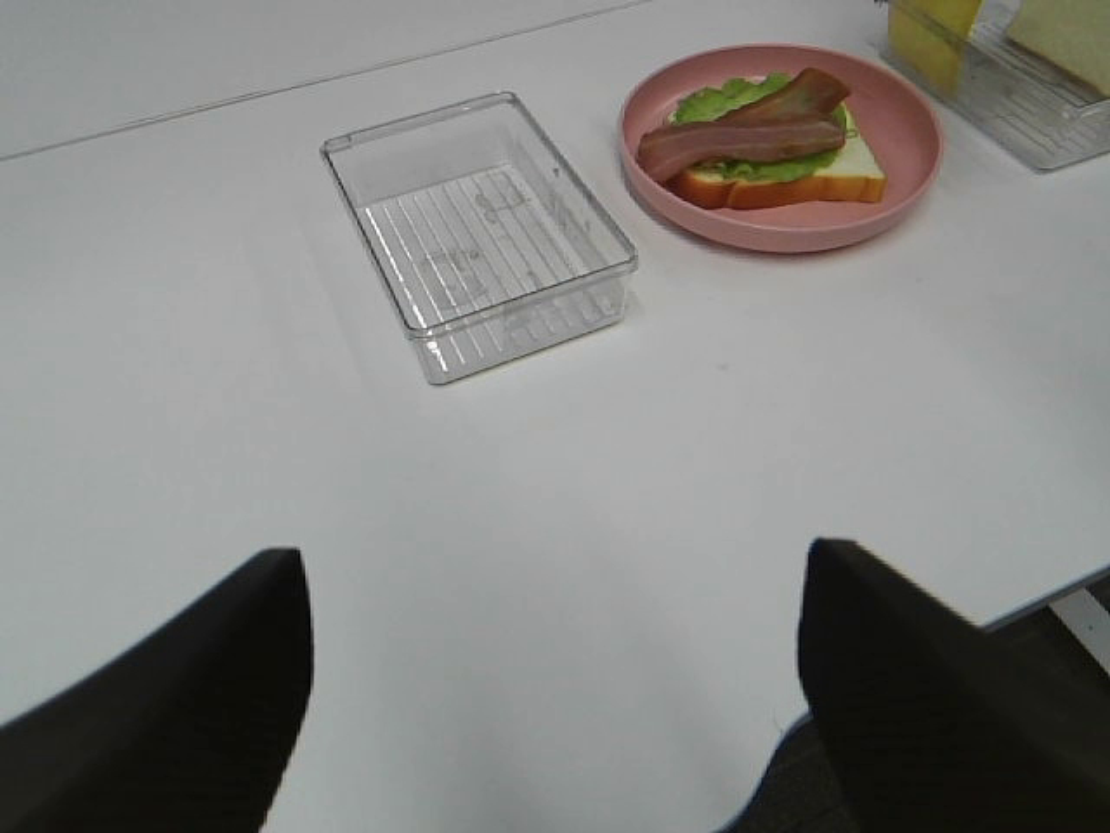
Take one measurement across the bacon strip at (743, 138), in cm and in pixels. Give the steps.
Real span ≈ 12.6 cm
Edges: (638, 159), (834, 122)
Apparent span = √((834 − 638)² + (159 − 122)²) = 199 px
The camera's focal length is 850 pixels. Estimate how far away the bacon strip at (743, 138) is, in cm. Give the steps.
Depth = focal length × real span / apparent span = 850 × 12.6 / 199 = 53.8 cm
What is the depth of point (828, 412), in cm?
45.3
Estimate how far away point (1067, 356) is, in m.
0.472
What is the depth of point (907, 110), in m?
0.582
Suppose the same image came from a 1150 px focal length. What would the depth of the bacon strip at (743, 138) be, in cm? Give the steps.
Depth = focal length × real span / apparent span = 1150 × 12.6 / 199 = 72.8 cm
